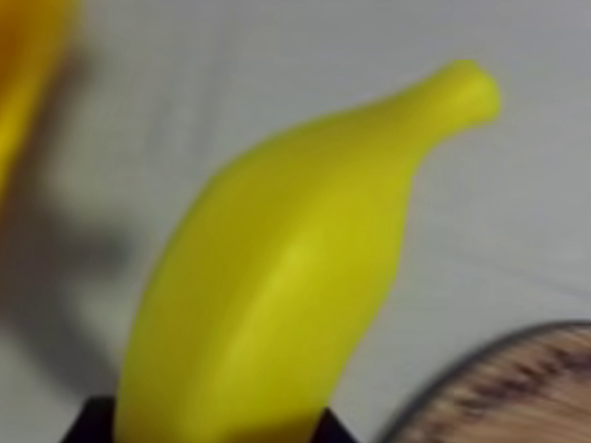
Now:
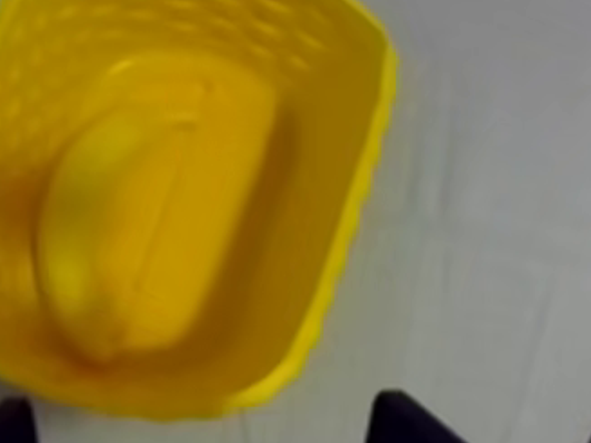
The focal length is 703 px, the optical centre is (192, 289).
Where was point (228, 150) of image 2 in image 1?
out of view
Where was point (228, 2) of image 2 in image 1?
out of view
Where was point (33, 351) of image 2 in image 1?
out of view
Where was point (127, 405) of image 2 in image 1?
out of view
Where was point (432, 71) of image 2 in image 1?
out of view
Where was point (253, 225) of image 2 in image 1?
out of view
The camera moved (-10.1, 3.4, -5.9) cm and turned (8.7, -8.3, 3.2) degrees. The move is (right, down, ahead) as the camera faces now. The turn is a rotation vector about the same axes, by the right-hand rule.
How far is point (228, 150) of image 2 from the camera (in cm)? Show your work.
Same point in image 1: out of view, so can't triangulate
Depth ≈ 40.4 cm
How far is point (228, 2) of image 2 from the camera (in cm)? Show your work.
Same point in image 1: out of view, so can't triangulate
Depth ≈ 35.0 cm
